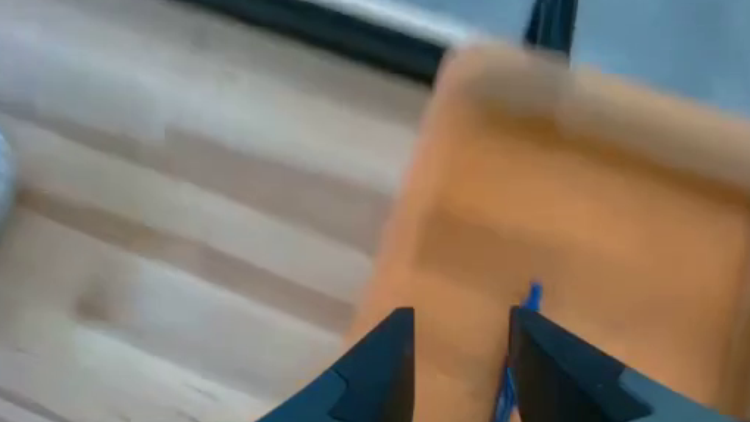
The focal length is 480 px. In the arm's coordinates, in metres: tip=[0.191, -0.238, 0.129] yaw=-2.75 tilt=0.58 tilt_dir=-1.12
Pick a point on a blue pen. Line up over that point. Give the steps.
Blue pen: at (502, 399)
Spot straight below the gripper: (454, 342)
Error right in the picture ≈ 0.023 m
Error up in the picture ≈ -0.028 m
Picture right, in the arm's axes = (cos(yaw), sin(yaw)) = (cos(-2.75), sin(-2.75)) = (-0.924, -0.382)
Picture up, in the arm's axes = (-sin(yaw), cos(yaw)) = (0.382, -0.924)
Move = error right × picture right + error up × picture up = 0.023 × (-0.924, -0.382) + (-0.028) × (0.382, -0.924) = (-0.032, 0.017) m
Target = tip + move = (0.191, -0.238) + (-0.032, 0.017) = (0.159, -0.221) m
Distance to move = √((-0.032)² + 0.017²) = 0.036 m
Lined up to begin with (within 0.02 m)? 0.036 ≥ 0.02, so no
